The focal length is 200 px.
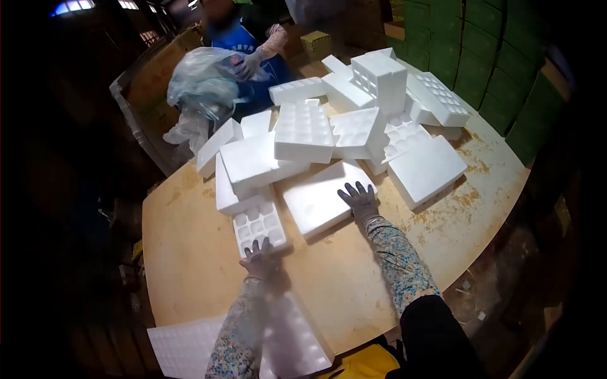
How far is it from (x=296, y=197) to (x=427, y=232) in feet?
1.610

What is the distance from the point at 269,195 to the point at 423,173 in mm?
563

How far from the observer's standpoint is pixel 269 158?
64.0 centimetres

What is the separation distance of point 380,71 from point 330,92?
12.10 inches

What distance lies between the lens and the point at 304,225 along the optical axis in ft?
2.020

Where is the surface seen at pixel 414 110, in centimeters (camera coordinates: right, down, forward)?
(48.1, -30.4, 65.5)

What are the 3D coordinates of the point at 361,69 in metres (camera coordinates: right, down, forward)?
(0.246, -0.441, 0.627)

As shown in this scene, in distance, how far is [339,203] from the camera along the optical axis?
607 mm

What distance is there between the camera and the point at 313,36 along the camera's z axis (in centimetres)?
191.6

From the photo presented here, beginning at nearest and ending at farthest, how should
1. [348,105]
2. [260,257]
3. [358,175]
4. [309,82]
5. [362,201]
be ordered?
1. [260,257]
2. [362,201]
3. [358,175]
4. [348,105]
5. [309,82]

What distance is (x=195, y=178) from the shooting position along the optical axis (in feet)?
3.310

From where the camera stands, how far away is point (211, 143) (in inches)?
36.52

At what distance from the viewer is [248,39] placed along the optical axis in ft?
2.630

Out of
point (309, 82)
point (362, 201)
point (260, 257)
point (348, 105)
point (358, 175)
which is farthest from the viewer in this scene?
point (309, 82)

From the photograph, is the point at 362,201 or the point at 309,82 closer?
the point at 362,201

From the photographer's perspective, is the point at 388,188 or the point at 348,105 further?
the point at 348,105

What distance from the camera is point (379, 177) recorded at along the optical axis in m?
0.689

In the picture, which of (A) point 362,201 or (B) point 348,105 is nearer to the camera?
(A) point 362,201

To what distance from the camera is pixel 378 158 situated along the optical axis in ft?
2.140

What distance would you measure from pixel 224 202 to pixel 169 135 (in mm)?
705

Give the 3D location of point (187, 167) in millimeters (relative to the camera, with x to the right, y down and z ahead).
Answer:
(-696, -102, 1086)

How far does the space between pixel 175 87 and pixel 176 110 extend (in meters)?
0.389

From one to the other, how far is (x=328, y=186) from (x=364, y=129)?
0.748 feet
